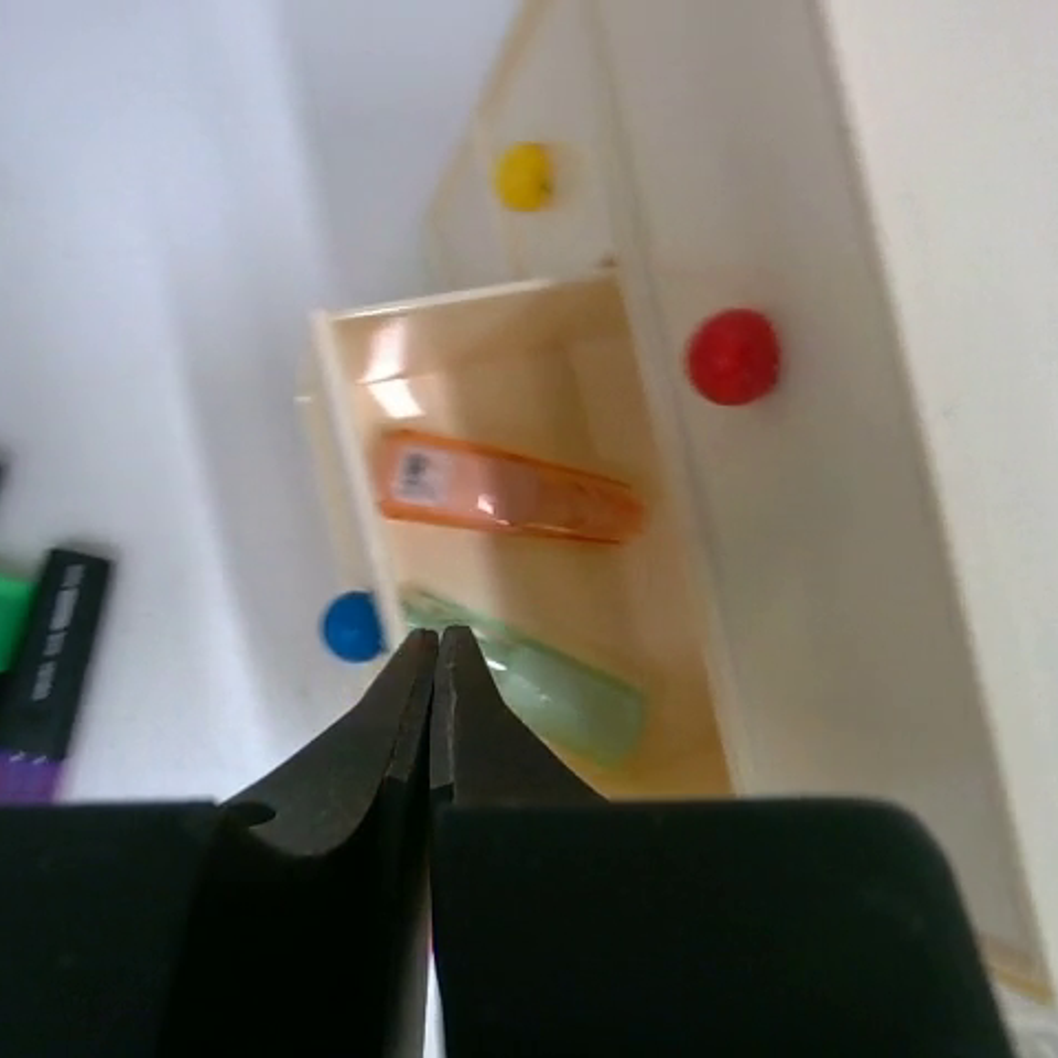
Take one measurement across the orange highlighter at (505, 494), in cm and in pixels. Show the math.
Actual span ≈ 2.4 cm
Edge pixels: (500, 532), (511, 453)
Span in the image = √((511 − 500)² + (532 − 453)²) = 80 px
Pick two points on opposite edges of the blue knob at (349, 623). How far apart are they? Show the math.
Actual span ≈ 1.8 cm
Edge pixels: (343, 595), (358, 662)
Span in the image = √((358 − 343)² + (662 − 595)²) = 69 px
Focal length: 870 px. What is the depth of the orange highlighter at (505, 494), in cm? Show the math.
Depth = focal length × actual span ÷ span in the image = 870 × 2.4 ÷ 80 = 26.1 cm
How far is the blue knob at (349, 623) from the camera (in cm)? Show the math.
Depth = focal length × actual span ÷ span in the image = 870 × 1.8 ÷ 69 = 22.7 cm
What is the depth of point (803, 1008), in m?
0.029
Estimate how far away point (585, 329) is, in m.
0.256
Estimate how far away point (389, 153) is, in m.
0.361
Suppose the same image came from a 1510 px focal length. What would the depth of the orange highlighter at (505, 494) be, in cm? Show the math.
Depth = focal length × actual span ÷ span in the image = 1510 × 2.4 ÷ 80 = 45.3 cm
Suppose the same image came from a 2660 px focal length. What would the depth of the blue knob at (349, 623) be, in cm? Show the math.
Depth = focal length × actual span ÷ span in the image = 2660 × 1.8 ÷ 69 = 69.4 cm
